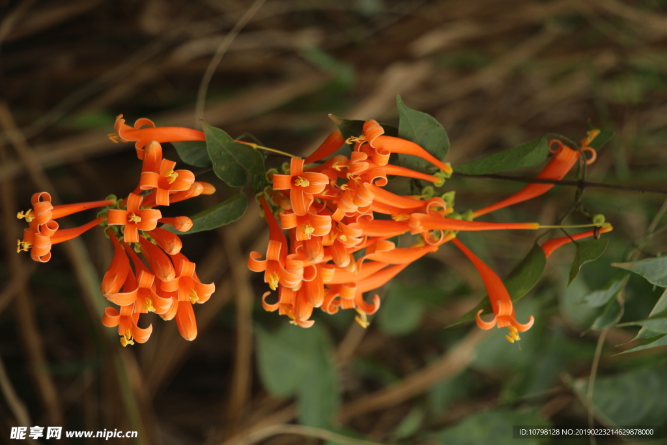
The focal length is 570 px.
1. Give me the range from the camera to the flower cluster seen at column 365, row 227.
around 231 mm
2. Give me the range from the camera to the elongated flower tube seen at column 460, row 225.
around 246 mm
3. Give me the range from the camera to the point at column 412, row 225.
around 239 mm
